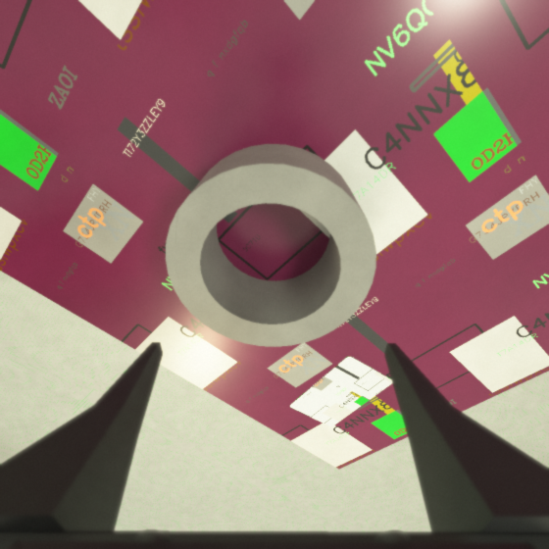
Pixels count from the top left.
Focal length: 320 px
spatial distance the card at (341, 391) to the point at (458, 235) ... 16.9 centimetres
straight-line distance the point at (324, 274) to the point at (150, 313) ... 14.2 centimetres
distance the point at (70, 269) to the point at (405, 483) ... 243.9 centimetres
the point at (70, 269) depth estimate ... 23.4 centimetres
the card at (341, 391) range from camera ... 29.5 centimetres
more distant of the point at (400, 290) / the point at (405, 483) ... The point at (405, 483)
deeper of the point at (458, 235) and the point at (323, 0) ... The point at (458, 235)
